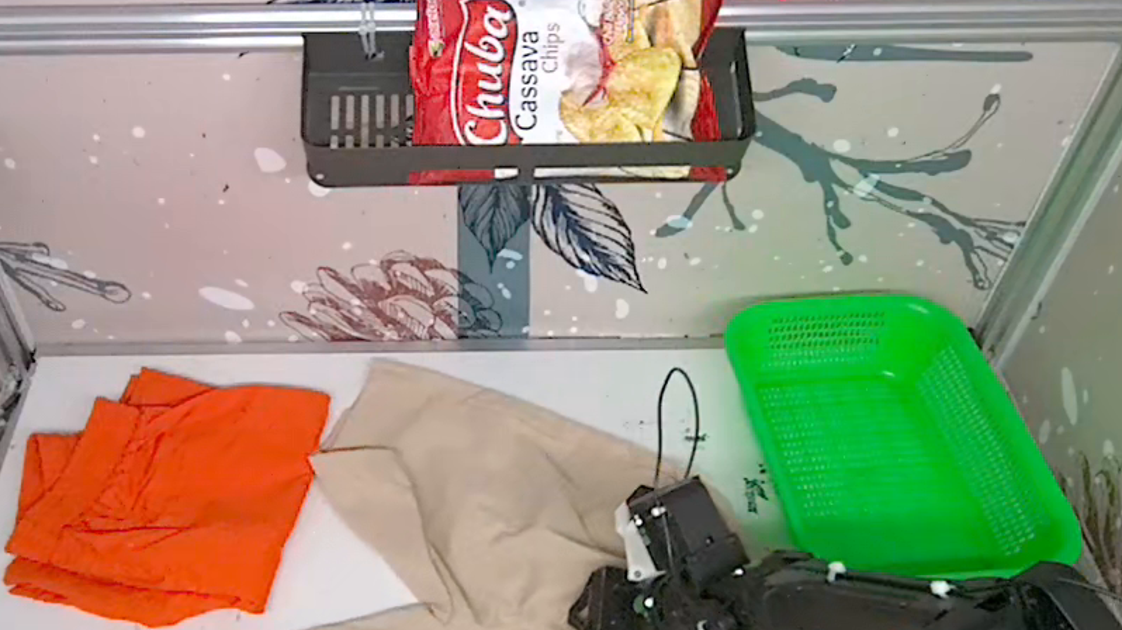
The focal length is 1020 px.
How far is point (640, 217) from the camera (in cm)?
115.3
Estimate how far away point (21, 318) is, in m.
1.239
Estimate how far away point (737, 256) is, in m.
1.202
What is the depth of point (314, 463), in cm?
108.9
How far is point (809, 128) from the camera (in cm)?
106.9
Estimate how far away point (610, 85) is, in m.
0.893
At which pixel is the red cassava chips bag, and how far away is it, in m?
(515, 79), 0.896 m
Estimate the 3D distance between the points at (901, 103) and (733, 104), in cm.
23.2
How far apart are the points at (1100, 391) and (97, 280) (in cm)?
112.6
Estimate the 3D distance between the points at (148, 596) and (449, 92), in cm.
54.9
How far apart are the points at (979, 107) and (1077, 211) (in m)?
0.168
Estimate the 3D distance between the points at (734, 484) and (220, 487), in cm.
55.0
